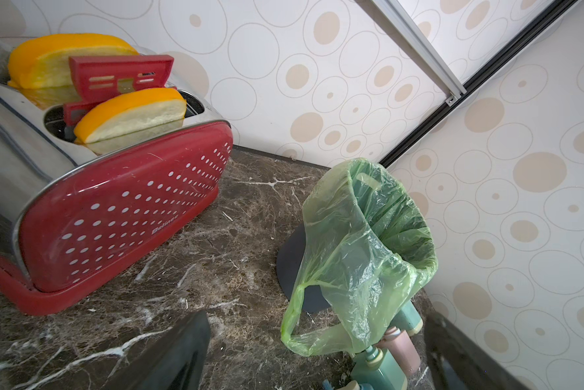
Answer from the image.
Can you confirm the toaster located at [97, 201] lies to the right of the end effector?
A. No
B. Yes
A
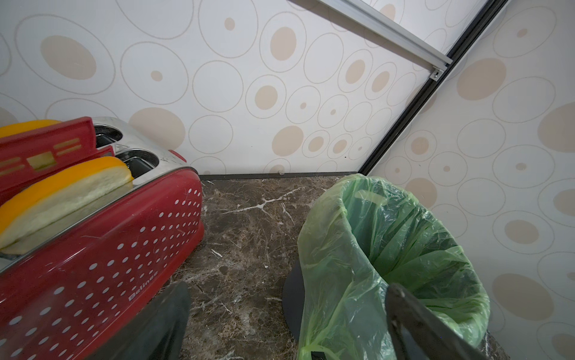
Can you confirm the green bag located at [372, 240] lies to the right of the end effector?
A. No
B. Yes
B
